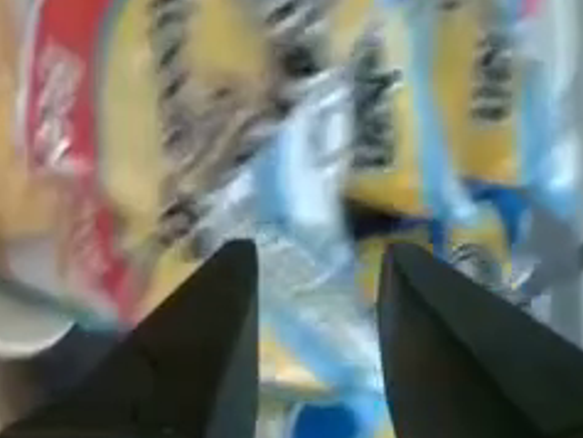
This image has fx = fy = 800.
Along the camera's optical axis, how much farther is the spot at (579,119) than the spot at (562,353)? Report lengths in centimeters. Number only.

148.5

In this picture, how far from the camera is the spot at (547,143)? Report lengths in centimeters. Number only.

21.2

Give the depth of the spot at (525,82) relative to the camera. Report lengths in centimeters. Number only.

20.8

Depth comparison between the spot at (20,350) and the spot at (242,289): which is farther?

spot at (20,350)

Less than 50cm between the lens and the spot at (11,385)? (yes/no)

yes

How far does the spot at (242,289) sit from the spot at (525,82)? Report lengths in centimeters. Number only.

14.2

